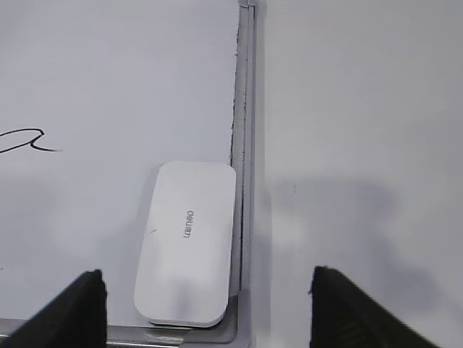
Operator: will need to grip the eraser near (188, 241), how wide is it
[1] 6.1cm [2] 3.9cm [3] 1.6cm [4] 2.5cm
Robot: 1
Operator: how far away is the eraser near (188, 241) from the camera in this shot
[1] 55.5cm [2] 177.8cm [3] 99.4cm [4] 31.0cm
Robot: 4
